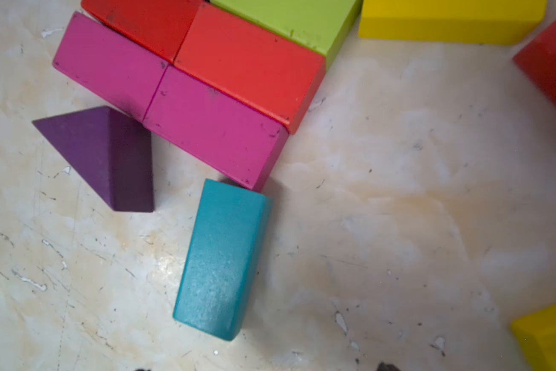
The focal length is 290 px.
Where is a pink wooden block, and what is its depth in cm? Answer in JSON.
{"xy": [237, 140], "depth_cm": 12.3}
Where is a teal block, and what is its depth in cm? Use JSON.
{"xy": [234, 211], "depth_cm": 12.3}
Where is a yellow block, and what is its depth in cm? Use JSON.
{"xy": [478, 9], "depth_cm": 10.3}
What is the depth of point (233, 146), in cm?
12.3
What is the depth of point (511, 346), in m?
0.11
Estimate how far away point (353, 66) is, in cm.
12.7
